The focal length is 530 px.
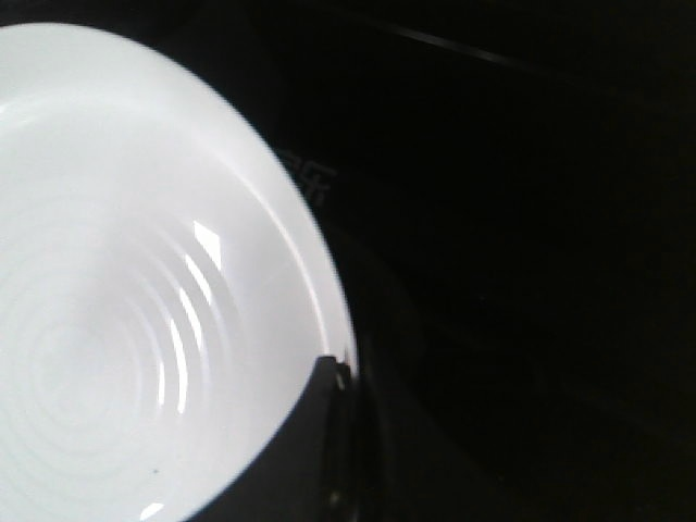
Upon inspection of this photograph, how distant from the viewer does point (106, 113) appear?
5.63 inches

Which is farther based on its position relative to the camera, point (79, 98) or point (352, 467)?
point (79, 98)

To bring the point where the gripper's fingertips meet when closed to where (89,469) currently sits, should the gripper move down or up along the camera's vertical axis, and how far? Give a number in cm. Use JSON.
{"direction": "down", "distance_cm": 2.6}

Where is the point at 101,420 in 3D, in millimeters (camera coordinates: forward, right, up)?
(141, -63, -45)

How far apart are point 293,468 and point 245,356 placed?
0.066 metres

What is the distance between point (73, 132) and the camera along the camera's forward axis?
0.144 meters

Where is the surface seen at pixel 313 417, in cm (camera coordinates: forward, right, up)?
(8.6, -0.5, -2.7)

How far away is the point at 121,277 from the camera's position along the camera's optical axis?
0.142m

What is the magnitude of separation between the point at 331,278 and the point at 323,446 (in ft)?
0.166

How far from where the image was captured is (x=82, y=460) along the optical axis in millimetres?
141

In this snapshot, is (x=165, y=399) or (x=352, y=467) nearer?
(x=352, y=467)

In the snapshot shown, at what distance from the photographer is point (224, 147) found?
13.9 centimetres

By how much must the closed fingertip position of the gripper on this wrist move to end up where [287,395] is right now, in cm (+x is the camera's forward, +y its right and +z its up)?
(1.3, -1.7, -0.4)

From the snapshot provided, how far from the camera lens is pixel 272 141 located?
14.33 inches

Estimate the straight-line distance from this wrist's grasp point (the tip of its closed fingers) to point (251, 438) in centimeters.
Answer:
3.4

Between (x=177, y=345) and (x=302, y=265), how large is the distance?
4.0 centimetres

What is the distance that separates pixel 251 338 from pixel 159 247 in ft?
0.115

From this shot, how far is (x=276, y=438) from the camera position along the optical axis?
8.1 centimetres

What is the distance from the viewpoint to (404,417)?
8.6 cm

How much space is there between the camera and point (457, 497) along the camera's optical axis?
0.065 m

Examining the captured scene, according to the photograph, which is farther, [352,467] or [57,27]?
[57,27]

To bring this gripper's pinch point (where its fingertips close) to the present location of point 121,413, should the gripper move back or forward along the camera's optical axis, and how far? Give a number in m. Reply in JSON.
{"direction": "forward", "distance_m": 0.024}

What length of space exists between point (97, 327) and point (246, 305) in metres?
0.041

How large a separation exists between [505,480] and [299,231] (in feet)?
0.684

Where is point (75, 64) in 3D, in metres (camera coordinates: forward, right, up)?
(0.139, -0.069, 0.047)
